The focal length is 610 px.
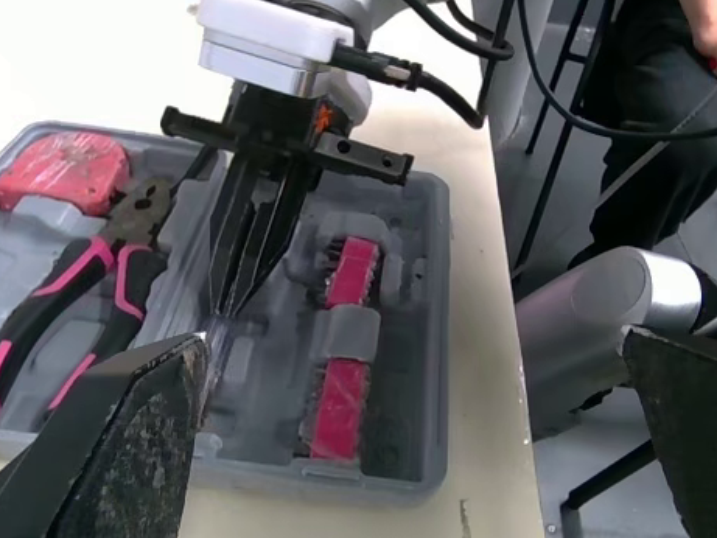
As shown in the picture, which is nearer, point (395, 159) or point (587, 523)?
point (395, 159)

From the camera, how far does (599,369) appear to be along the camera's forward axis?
43.2cm

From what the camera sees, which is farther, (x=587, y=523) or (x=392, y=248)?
(x=587, y=523)

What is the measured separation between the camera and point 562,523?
90.7 cm

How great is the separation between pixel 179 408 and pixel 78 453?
26mm

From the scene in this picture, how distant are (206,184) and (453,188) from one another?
0.144 meters

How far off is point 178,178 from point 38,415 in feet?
0.487

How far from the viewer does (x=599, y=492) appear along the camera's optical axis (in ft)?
2.932

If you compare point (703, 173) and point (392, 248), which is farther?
point (703, 173)

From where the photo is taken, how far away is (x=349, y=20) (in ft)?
0.843

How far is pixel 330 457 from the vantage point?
0.725ft

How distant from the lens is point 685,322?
0.399 m

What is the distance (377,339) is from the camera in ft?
0.856

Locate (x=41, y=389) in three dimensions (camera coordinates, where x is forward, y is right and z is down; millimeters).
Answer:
(233, -121, 46)

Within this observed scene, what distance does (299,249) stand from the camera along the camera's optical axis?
1.000 ft

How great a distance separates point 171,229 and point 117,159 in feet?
0.209

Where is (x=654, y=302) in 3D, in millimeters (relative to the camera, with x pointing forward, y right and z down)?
(397, 193, 22)
